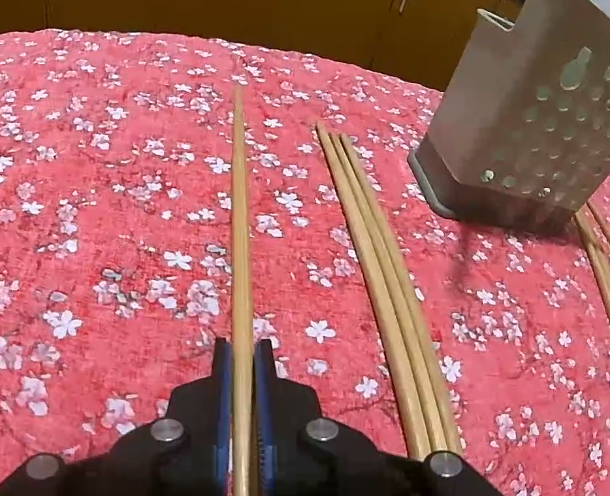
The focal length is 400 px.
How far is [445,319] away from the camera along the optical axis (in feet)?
0.550

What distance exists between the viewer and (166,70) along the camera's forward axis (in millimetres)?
239

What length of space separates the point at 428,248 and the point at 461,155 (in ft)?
0.174

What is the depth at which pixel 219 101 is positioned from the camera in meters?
0.229

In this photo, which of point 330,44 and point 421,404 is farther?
point 330,44

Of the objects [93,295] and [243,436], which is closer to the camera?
[243,436]

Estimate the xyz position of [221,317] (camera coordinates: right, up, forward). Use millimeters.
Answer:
(-29, -25, 138)

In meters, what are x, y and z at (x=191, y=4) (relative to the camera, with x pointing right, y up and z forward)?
(-0.329, 0.775, 1.068)

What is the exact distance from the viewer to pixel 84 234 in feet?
0.464

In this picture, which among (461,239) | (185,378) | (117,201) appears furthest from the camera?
(461,239)

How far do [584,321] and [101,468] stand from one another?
0.256 meters

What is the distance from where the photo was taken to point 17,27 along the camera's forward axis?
0.936 metres

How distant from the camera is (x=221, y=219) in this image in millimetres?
167

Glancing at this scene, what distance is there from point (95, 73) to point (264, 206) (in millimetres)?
155

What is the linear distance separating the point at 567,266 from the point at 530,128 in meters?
0.111

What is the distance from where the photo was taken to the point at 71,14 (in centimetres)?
97.3

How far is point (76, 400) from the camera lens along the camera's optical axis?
102mm
